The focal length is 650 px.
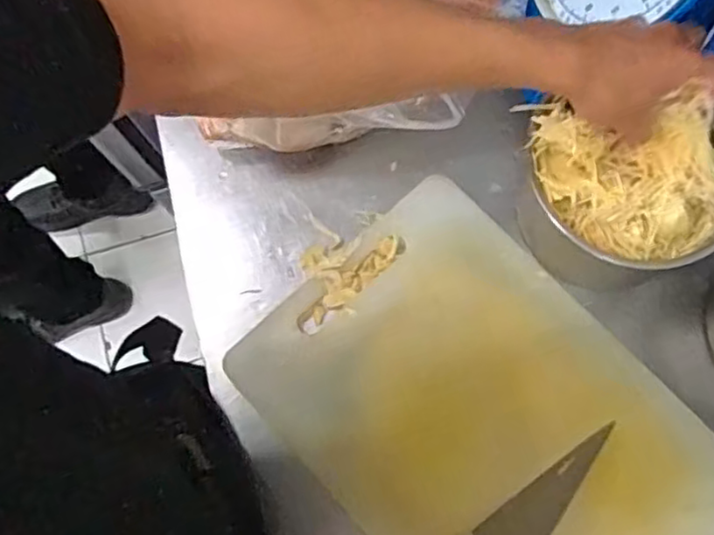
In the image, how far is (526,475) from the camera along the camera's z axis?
0.515m

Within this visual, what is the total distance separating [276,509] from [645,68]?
1.439ft

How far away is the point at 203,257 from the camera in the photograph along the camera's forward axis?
615mm

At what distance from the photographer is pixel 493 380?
0.545m

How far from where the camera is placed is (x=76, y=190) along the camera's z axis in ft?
4.757

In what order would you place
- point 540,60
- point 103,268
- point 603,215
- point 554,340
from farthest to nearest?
point 103,268, point 554,340, point 603,215, point 540,60

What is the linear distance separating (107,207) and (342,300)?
1.105m

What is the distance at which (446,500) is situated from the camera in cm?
52.5

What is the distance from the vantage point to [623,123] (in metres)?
0.430

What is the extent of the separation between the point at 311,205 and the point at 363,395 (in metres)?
0.181

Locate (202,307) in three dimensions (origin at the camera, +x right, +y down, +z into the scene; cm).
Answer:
(-13.3, 3.5, 60.0)

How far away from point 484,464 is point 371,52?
0.338 metres

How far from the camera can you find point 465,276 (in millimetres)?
577

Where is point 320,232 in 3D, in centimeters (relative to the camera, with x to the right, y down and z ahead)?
(-3.1, -3.2, 60.8)

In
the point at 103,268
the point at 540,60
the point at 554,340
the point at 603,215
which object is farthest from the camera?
the point at 103,268

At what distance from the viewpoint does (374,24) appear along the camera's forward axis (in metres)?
0.359

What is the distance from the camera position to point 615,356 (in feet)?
1.733

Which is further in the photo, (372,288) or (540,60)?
(372,288)

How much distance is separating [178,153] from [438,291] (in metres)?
0.278

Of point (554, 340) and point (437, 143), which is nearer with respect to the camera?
point (554, 340)

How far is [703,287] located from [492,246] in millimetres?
198

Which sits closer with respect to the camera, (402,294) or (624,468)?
(624,468)

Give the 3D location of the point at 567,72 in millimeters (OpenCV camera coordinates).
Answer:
(131, -122, 391)
